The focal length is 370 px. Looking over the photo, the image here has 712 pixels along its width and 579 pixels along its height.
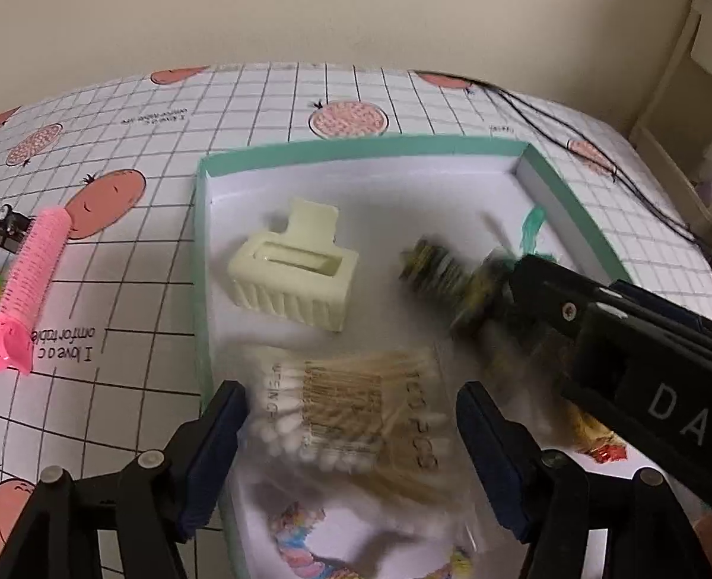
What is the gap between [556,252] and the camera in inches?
8.55

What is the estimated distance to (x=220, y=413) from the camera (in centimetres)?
9.0

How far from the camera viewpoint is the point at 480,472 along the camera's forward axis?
0.09 metres

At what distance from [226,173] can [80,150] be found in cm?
17.6

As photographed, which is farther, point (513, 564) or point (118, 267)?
point (118, 267)

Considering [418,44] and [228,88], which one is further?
[418,44]

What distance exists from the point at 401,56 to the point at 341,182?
0.860ft

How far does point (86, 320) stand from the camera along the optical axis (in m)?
0.16

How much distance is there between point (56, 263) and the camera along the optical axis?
17.2 cm

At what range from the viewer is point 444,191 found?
0.760ft

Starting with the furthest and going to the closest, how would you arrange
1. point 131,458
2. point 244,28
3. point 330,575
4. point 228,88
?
point 244,28 > point 228,88 > point 131,458 > point 330,575

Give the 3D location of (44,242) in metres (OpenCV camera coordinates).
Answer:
(-0.186, -0.029, 0.158)

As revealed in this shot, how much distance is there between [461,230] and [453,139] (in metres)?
0.07

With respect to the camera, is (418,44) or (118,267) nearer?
(118,267)

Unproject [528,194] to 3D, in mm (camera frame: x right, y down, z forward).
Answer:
(130, -71, 246)

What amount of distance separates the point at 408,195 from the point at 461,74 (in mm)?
283

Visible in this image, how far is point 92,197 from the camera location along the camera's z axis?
0.672 ft

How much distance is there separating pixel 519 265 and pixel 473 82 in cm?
33.6

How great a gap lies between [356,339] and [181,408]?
8.6 centimetres

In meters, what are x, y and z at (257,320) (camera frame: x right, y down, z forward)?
(-0.046, 0.014, 0.167)

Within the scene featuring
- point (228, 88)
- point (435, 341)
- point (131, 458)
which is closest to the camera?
point (131, 458)

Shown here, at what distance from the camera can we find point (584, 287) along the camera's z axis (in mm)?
95

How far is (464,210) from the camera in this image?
224mm
